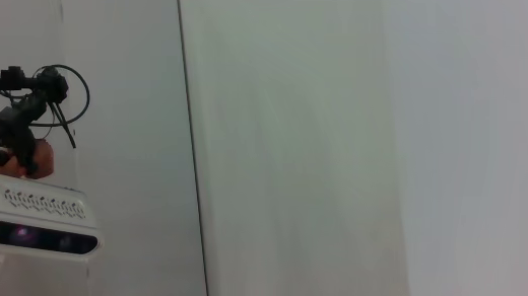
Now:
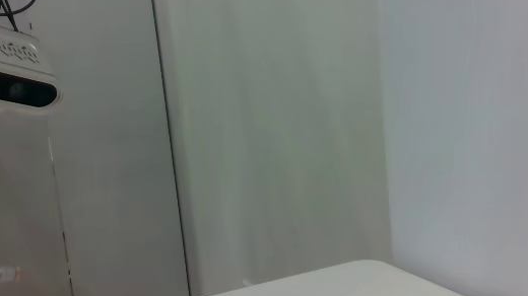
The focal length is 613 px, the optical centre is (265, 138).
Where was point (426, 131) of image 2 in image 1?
[445, 258]
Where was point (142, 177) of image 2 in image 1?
[173, 280]
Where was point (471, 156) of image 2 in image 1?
[489, 287]
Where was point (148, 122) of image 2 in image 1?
[181, 224]
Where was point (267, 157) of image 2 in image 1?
[295, 266]
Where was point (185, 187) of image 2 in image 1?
[215, 290]
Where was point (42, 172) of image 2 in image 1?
[77, 274]
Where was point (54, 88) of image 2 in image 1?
[95, 239]
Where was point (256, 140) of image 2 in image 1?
[284, 248]
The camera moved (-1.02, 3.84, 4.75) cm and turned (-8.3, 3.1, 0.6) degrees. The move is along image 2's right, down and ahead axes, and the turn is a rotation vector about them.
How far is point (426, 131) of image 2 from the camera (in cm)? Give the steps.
In image 1: (445, 258)
Lens distortion: small
Corrected for the turn = (445, 258) rotated by (8.3, -3.1, -0.6) degrees = (407, 165)
Shift in y = 165 − 131 = 34 px
Pixels from centre = 165 − 138 = 27 px
Depth = (focal length × move down − pixels from centre × move ahead) / shift = (613 × 3.84 − 27 × 4.75) / 34 = (2353.92 − 128.25) / 34 = 2225.67 / 34 = 65.5 cm
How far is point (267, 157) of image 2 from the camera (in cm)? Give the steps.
In image 1: (295, 266)
Lens distortion: small
Corrected for the turn = (295, 266) rotated by (8.3, -3.1, -0.6) degrees = (262, 175)
Shift in y = 175 − 157 = 18 px
Pixels from centre = 175 − 138 = 37 px
Depth = (focal length × move down − pixels from centre × move ahead) / shift = (613 × 3.84 − 37 × 4.75) / 18 = (2353.92 − 175.75) / 18 = 2178.17 / 18 = 121.0 cm
